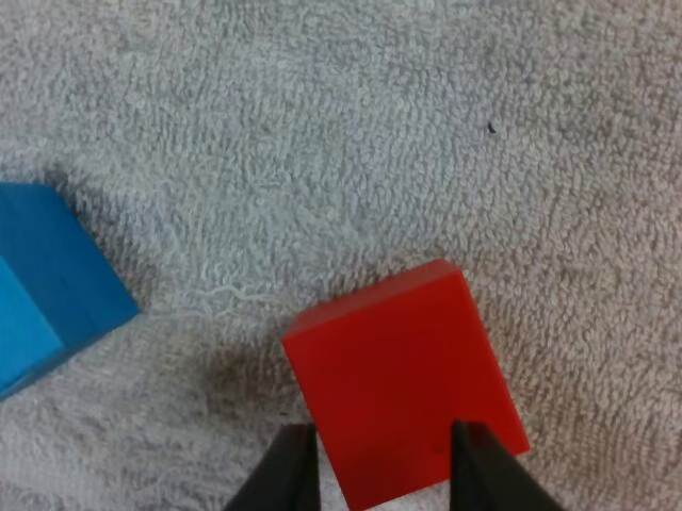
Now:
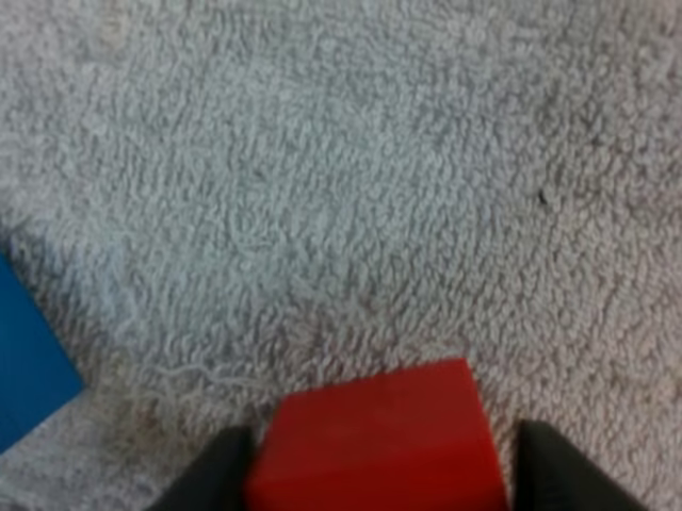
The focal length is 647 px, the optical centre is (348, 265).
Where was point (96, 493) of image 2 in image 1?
[152, 401]
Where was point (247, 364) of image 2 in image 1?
[267, 283]
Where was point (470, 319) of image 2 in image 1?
[443, 232]
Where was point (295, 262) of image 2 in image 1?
[299, 196]
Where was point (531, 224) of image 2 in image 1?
[484, 150]
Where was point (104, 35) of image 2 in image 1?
[139, 30]
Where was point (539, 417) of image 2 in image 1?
[505, 309]
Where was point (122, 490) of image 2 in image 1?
[173, 397]
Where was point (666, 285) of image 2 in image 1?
[597, 190]
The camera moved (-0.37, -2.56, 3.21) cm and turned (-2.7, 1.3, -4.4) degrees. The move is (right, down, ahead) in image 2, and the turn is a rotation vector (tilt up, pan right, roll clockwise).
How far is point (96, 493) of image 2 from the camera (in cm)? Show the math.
In image 1: (152, 401)
Lens distortion: small
Without the rotation = (152, 401) rotated by (2.7, -1.3, 4.4) degrees = (129, 354)
Disparity in y = 354 - 493 = -139 px
Pixels from centre = 354 - 265 = 89 px
Depth = (focal length × move down - pixels from centre × move ahead) / disparity = (647 × (-2.56) - 89 × 3.21) / (-139) = (-1656.32 - 285.69) / (-139) = -1942.01 / (-139) = 14.0 cm
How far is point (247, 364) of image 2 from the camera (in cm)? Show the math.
In image 1: (267, 283)
Lens distortion: small
Without the rotation = (267, 283) rotated by (2.7, -1.3, 4.4) degrees = (252, 246)
Disparity in y = 246 - 364 = -118 px
Pixels from centre = 246 - 265 = -19 px
Depth = (focal length × move down - pixels from centre × move ahead) / disparity = (647 × (-2.56) - (-19) × 3.21) / (-118) = (-1656.32 - (-60.99)) / (-118) = -1595.33 / (-118) = 13.5 cm
